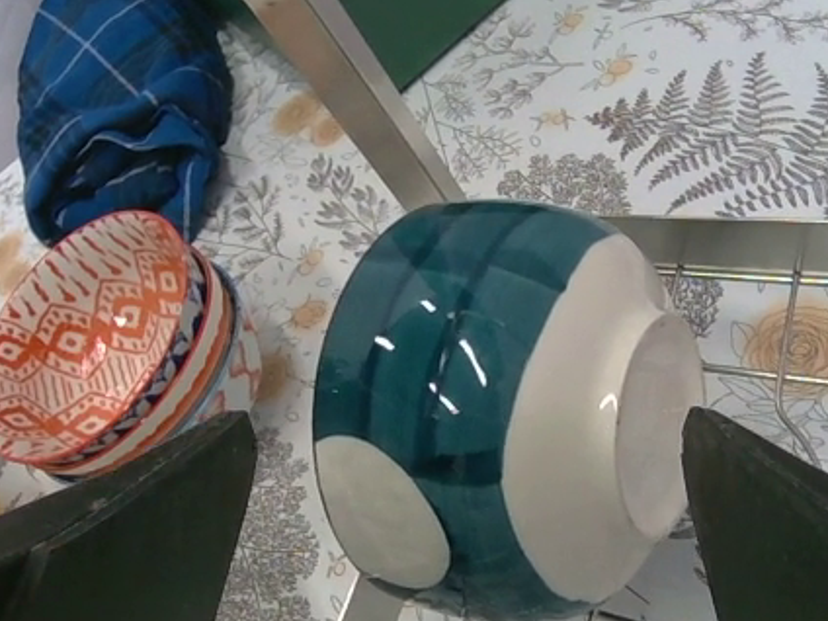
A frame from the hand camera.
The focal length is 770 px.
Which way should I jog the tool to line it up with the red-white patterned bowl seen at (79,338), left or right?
left

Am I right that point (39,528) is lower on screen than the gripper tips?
yes

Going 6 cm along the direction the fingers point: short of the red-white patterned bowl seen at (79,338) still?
yes

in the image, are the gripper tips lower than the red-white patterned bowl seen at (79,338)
yes

